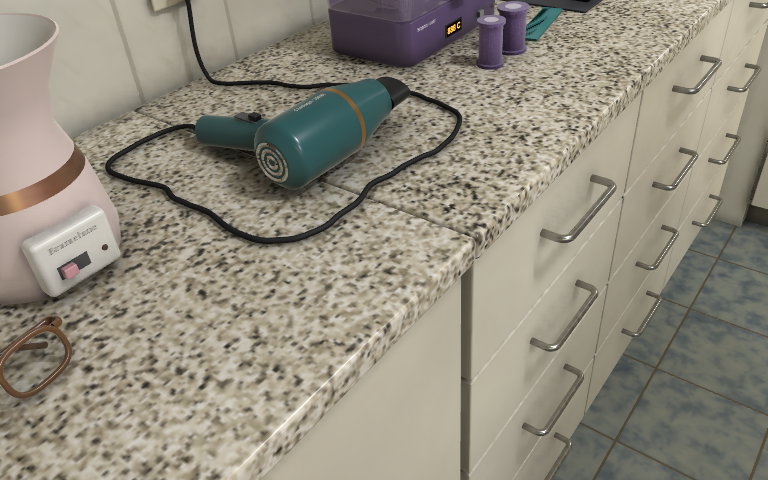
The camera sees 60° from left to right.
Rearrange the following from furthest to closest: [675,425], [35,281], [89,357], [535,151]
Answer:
1. [675,425]
2. [535,151]
3. [35,281]
4. [89,357]

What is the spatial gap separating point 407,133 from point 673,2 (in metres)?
0.587

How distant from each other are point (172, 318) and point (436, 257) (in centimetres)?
22.9

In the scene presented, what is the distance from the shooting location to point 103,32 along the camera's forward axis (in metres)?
0.810

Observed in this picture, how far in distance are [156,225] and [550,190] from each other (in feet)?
1.394

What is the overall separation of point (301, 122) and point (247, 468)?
0.345m

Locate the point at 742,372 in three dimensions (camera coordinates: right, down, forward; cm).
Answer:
(82.8, 30.6, 152.4)

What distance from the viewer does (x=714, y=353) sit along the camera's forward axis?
157.5 cm

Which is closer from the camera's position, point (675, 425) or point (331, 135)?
point (331, 135)

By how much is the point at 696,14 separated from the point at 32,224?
960mm

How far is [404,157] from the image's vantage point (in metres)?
0.725

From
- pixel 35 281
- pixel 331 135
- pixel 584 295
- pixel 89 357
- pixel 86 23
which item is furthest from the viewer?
pixel 584 295

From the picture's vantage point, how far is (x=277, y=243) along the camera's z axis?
0.611 metres

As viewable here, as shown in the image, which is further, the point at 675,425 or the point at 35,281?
the point at 675,425

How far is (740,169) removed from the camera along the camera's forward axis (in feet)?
6.122

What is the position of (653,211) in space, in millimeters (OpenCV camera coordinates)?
(501, -53, 1228)

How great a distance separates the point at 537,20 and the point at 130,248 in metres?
0.716

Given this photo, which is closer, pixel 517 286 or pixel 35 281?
pixel 35 281

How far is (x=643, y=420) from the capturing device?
1.438 meters

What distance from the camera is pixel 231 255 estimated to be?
60.4 cm

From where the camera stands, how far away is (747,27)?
4.531 feet

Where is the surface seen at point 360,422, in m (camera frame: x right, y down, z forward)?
(-0.020, 0.154, 0.557)

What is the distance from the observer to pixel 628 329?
1.419 meters
